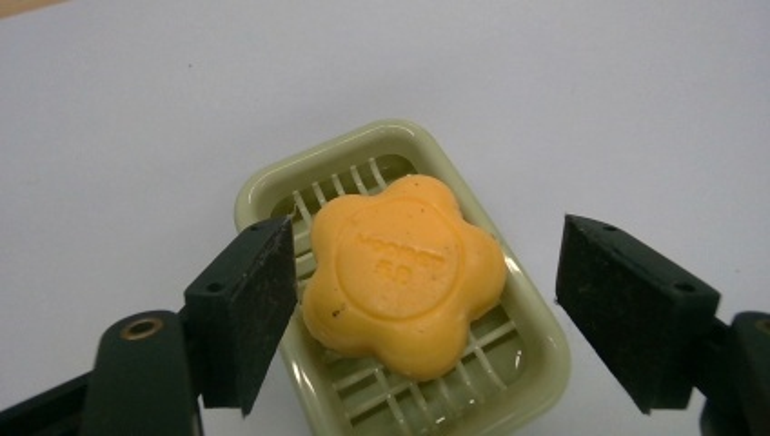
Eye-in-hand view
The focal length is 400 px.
Compared to 3.1 inches, is the orange flower-shaped soap at pixel (407, 280) wider?
[A] Yes [B] No
B

Straight-line distance, the orange flower-shaped soap at pixel (407, 280) to the pale green slatted soap dish at pixel (503, 386)?
[A] 2.2 inches [B] 3.6 inches
A

